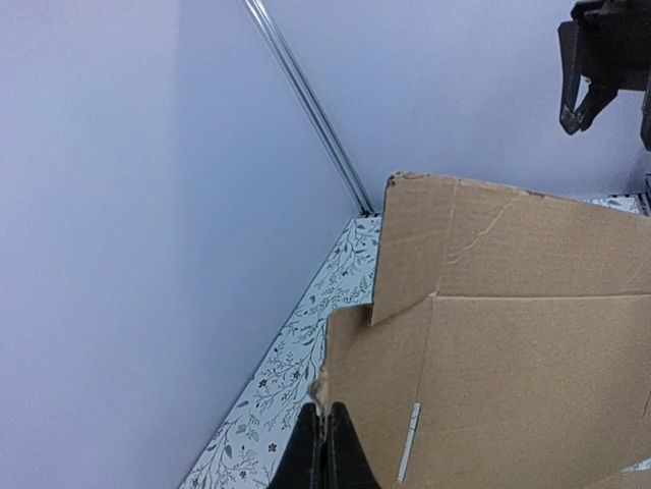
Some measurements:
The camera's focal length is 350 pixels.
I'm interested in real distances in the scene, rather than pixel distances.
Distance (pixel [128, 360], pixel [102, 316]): 8.4 cm.
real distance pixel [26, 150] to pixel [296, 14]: 61.1 cm.
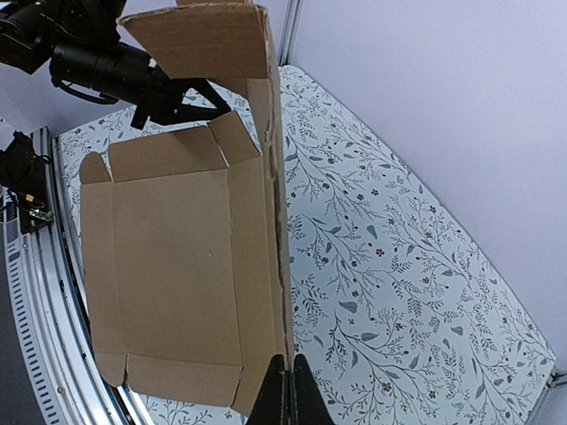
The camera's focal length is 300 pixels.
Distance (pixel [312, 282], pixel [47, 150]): 66.2 cm.
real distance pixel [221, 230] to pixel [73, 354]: 31.5 cm.
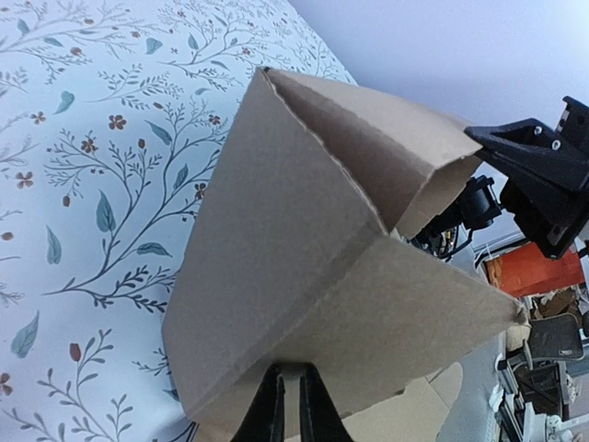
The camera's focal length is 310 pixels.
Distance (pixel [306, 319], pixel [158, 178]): 20.7 cm.
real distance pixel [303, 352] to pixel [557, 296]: 380.8 cm.
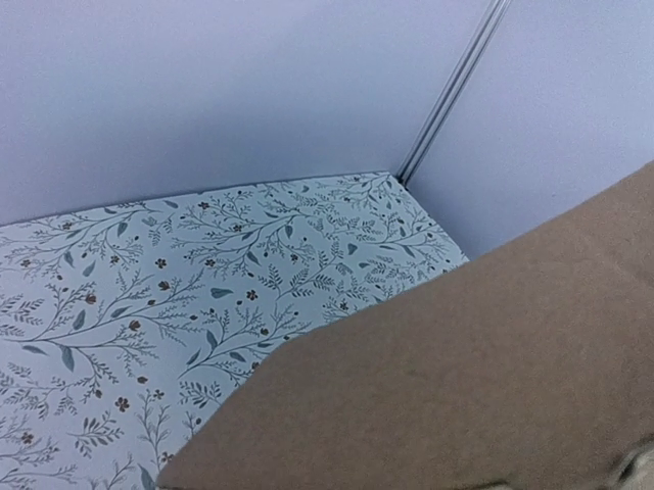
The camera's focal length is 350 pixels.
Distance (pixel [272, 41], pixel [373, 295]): 43.2 cm.
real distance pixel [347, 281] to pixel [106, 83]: 47.2 cm.
